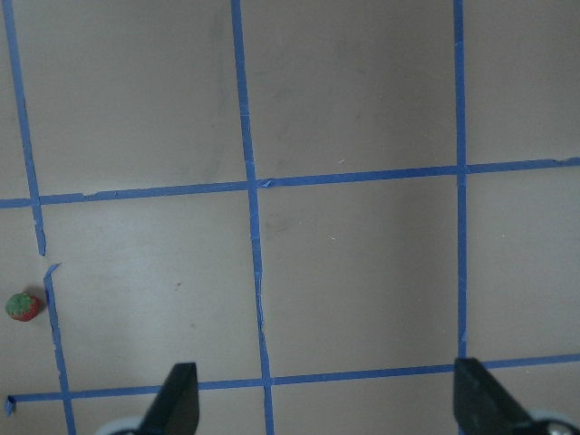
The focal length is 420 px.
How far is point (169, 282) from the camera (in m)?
0.487
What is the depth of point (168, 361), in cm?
50.1
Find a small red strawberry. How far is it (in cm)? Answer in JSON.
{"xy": [23, 307], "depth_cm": 46.2}
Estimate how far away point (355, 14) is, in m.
0.446
